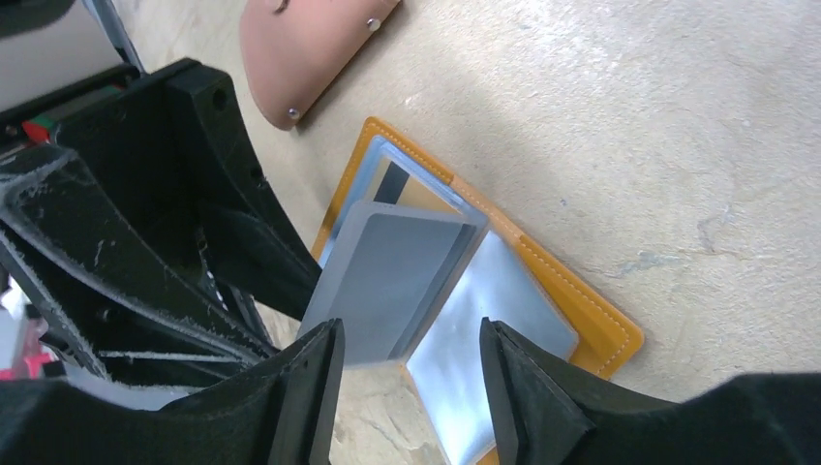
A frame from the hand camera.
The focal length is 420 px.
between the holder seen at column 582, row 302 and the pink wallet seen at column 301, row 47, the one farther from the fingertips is the pink wallet.
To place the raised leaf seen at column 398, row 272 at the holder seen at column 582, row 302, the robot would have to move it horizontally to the right in the image.
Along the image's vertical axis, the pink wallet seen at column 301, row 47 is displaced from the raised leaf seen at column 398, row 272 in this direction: up.
